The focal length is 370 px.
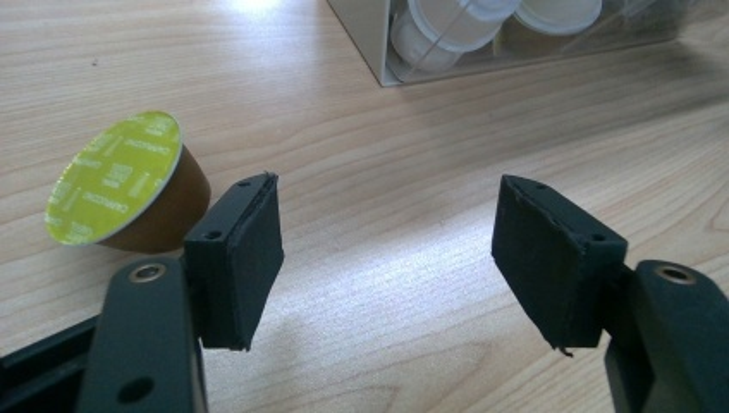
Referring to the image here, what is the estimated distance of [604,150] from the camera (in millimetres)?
210

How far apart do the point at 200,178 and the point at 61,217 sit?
0.146ft

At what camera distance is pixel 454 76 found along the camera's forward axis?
0.229m

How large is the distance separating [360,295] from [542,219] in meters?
0.081

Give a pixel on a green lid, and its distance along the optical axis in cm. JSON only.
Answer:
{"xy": [121, 184], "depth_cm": 12.1}

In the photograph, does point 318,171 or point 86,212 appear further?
point 318,171

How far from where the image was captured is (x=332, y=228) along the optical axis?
0.161m

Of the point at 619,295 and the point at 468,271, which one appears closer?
the point at 619,295

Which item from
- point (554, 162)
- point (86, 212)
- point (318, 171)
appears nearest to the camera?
point (86, 212)

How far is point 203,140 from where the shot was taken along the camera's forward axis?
18.0 centimetres

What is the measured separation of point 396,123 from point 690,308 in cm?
15.9

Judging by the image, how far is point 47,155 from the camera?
6.48 inches

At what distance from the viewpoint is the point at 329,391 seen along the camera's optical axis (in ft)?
0.412

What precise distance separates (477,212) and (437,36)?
8.5 centimetres

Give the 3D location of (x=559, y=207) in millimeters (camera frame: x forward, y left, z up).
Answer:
(86, -45, 0)

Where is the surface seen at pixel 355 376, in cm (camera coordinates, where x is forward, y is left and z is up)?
(12.9, 0.3, -5.9)

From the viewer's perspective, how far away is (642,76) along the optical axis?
10.11 inches

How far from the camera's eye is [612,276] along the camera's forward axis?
0.242 feet
